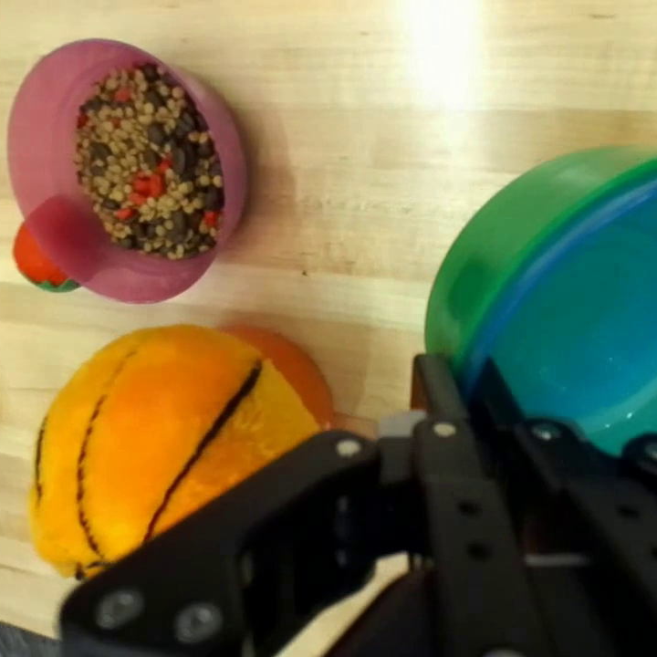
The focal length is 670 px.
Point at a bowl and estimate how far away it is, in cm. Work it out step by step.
Pixel: (131, 276)
Opposite edges: (66, 272), (175, 68)
Span in the image = √((175 - 66)² + (272 - 68)²) = 231 px
Physical span ≈ 11.7 cm
Depth = focal length · physical span / span in the image = 670 · 11.7 / 231 = 33.9 cm
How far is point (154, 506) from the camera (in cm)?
25.1
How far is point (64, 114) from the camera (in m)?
0.335
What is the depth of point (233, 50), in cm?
31.6
